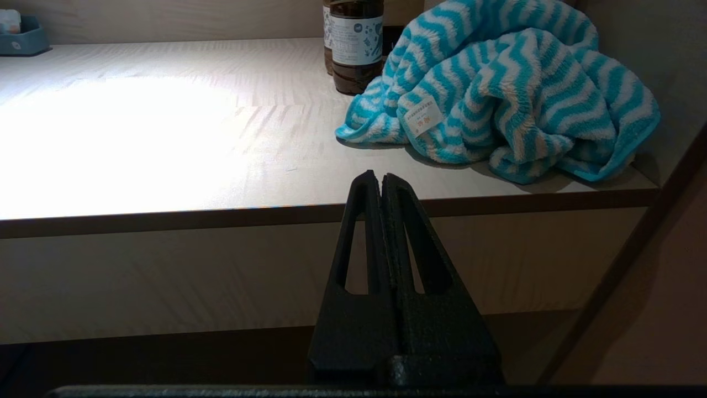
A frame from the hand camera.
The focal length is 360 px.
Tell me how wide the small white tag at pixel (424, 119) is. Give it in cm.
3.0
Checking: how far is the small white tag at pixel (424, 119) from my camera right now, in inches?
12.2
